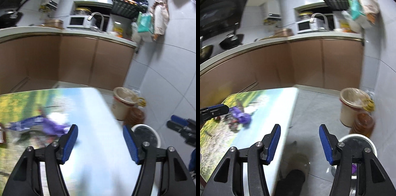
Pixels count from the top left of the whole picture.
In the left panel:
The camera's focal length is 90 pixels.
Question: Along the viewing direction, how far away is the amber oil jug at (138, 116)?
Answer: 75.0 cm

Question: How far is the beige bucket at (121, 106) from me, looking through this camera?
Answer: 84.5 cm

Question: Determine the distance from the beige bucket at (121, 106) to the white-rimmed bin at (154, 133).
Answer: 39.6 cm

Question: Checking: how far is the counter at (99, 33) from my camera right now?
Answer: 85.5 cm

